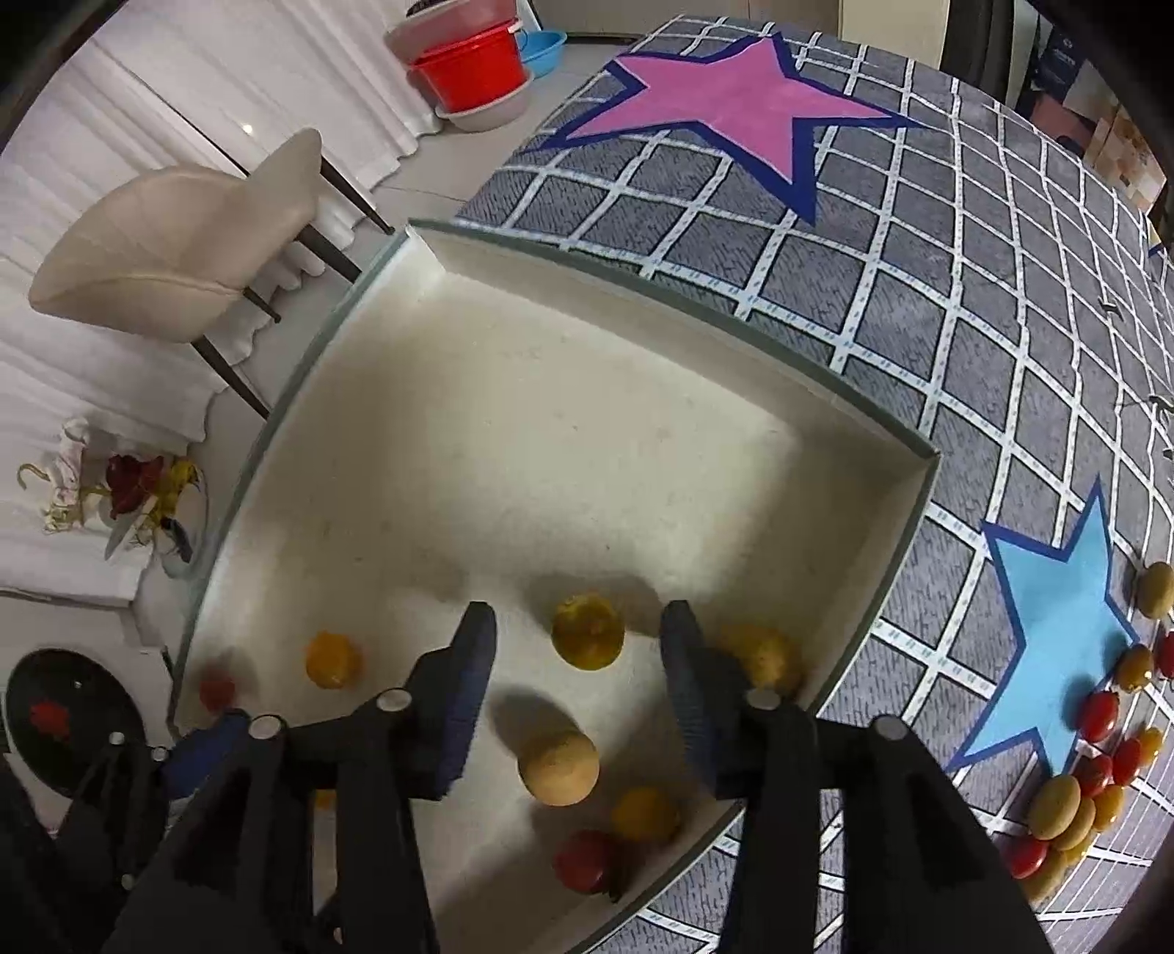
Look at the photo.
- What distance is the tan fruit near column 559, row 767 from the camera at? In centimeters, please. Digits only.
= 11.1
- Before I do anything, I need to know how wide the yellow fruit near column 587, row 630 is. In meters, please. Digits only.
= 0.020
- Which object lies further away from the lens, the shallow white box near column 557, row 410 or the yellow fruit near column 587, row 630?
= shallow white box
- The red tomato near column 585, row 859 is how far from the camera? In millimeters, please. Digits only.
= 106
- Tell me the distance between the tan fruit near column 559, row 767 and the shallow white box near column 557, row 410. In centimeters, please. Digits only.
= 11.5
